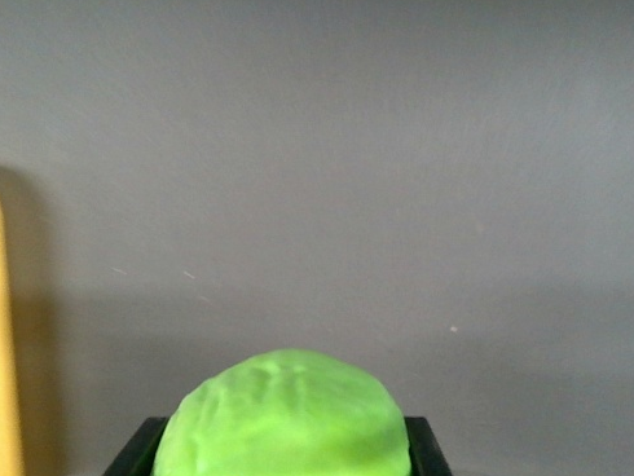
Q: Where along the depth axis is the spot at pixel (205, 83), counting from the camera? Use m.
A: 0.290 m
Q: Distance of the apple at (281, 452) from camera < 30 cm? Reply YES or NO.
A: YES
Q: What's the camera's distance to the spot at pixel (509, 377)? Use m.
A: 0.305 m
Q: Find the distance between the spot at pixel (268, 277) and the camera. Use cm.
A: 29.9 cm
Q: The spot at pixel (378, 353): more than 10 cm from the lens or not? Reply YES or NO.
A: YES
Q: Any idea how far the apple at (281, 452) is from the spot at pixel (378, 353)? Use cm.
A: 19.9 cm
